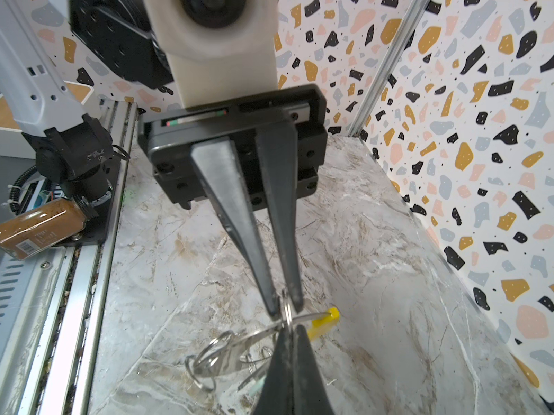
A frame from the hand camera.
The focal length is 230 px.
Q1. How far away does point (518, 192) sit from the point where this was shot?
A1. Approx. 0.452 meters

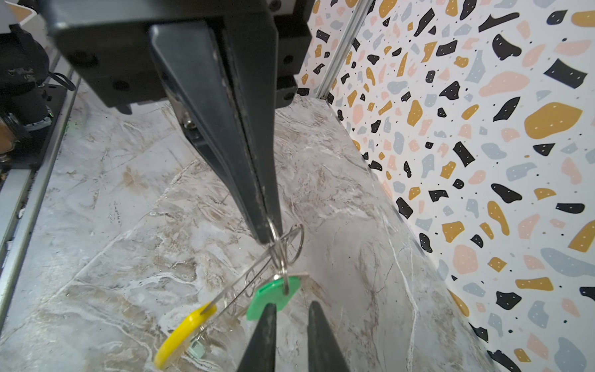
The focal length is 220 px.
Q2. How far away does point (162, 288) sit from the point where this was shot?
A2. Approx. 0.307 meters

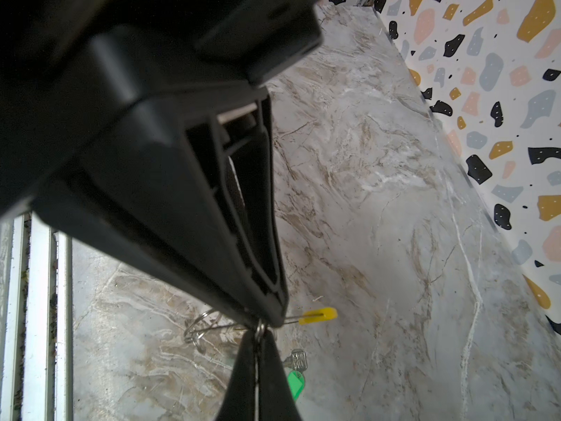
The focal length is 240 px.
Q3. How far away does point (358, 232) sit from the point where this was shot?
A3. Approx. 0.409 meters

